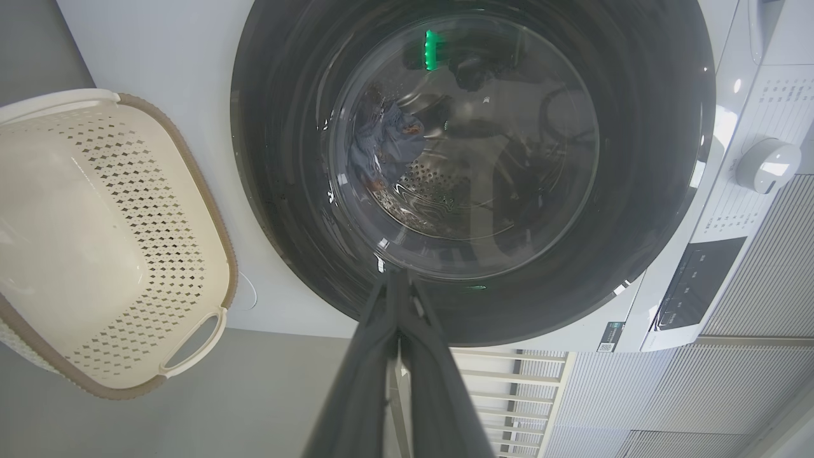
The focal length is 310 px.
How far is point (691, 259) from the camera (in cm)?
34.6
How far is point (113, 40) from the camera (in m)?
0.32
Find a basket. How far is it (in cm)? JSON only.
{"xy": [119, 266], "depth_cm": 40.9}
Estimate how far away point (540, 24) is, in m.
0.27
